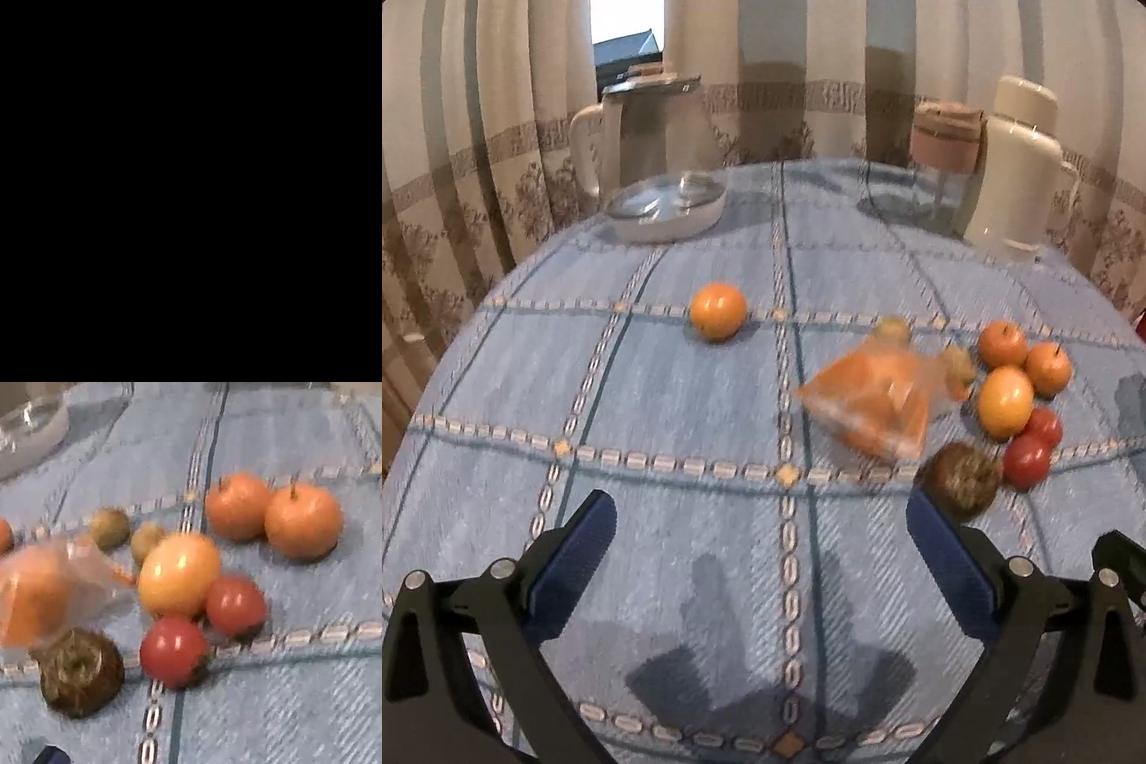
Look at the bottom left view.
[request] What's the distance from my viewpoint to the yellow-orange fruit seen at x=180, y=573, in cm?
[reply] 18.8 centimetres
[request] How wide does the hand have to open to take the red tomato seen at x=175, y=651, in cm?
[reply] 3.0 centimetres
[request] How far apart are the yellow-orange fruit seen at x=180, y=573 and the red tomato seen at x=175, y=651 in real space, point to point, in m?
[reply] 0.039 metres
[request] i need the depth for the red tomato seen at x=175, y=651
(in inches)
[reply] 6.7 inches
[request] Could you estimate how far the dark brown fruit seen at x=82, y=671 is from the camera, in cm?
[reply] 17.7 centimetres
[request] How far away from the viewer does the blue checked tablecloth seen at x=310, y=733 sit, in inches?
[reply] 6.1 inches
